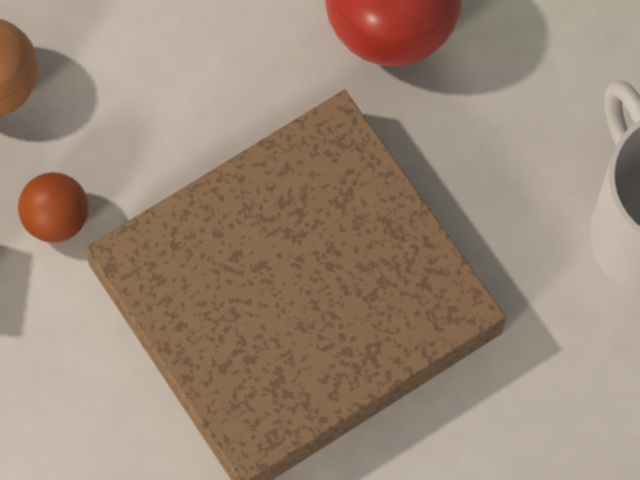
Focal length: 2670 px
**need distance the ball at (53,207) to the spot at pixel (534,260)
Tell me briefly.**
It's about 27 centimetres.

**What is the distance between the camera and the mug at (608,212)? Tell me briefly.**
145 centimetres.

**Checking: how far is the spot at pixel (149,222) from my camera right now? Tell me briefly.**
It's roughly 148 centimetres from the lens.

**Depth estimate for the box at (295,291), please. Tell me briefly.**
About 147 centimetres.

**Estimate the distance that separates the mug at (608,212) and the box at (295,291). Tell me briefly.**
My estimate is 18 centimetres.

